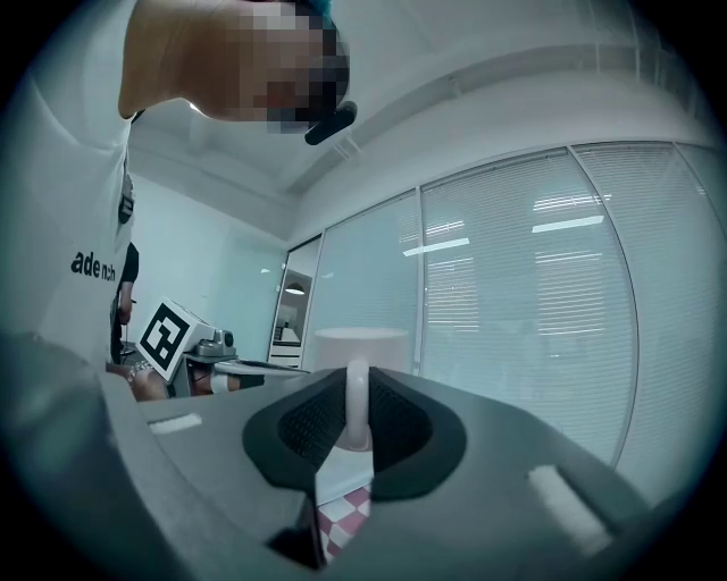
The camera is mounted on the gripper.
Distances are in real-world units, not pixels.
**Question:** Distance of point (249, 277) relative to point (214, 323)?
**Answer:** 0.86 m

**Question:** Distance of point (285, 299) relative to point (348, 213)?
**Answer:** 1.63 m

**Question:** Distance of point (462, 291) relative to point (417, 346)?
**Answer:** 0.42 m

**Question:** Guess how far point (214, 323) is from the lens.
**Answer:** 1.94 m

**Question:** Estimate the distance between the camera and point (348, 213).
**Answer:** 1.84 m

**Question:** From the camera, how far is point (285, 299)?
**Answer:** 2.56 m

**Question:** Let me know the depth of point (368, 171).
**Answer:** 1.84 m

